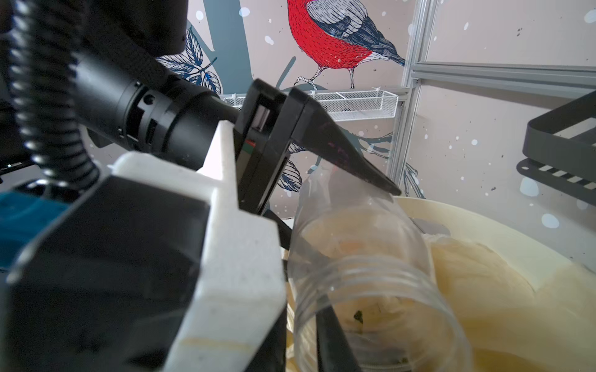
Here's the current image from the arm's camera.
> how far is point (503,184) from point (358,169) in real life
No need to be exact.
50 cm
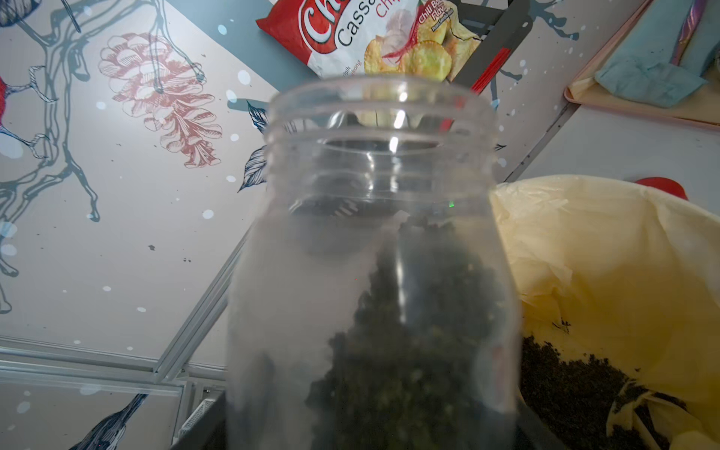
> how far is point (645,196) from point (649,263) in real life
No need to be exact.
9 cm
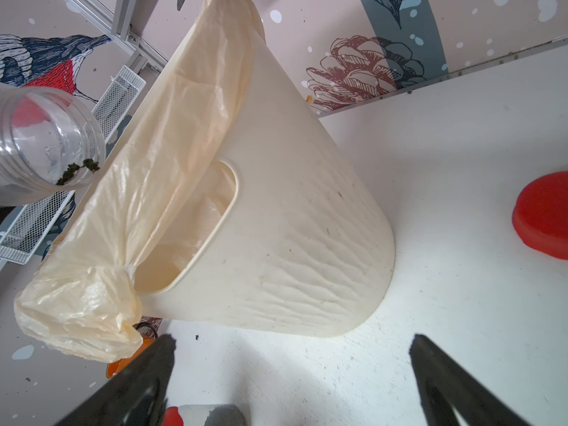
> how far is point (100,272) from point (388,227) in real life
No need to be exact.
30 cm
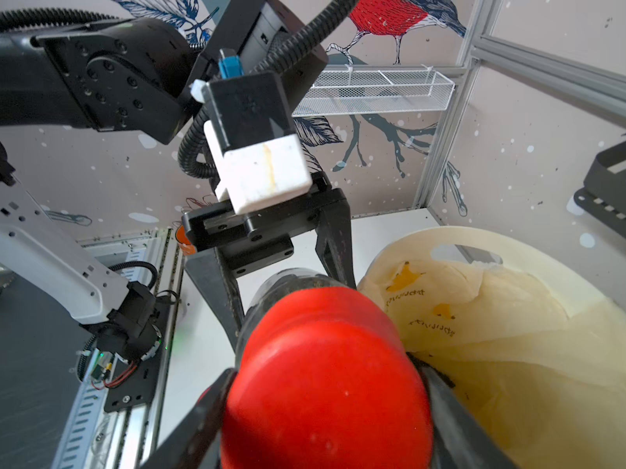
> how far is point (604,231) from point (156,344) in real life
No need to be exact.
81 cm
